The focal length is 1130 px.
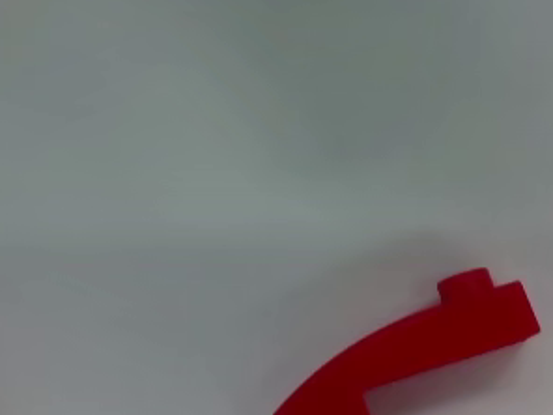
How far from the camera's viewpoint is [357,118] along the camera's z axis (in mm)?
217

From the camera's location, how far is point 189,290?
0.698 feet

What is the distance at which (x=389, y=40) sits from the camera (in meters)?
0.220

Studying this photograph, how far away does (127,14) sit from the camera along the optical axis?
0.223m

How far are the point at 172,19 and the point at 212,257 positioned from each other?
0.048 m

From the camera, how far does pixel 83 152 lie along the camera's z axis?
21.8cm

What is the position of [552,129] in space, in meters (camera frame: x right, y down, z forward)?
(0.050, -0.014, 0.215)

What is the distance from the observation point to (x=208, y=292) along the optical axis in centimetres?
21.3

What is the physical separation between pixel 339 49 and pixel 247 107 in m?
0.021

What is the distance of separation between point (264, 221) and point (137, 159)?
27mm

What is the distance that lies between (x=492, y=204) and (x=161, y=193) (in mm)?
61

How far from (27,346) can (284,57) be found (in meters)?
0.074

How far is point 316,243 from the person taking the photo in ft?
0.700

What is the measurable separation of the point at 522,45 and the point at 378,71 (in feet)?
0.088

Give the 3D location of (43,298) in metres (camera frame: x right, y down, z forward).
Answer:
(-0.044, 0.017, 0.213)

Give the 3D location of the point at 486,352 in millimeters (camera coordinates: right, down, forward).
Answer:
(35, 24, 200)

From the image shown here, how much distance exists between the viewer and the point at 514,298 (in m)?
0.198

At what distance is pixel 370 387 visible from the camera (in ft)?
0.659
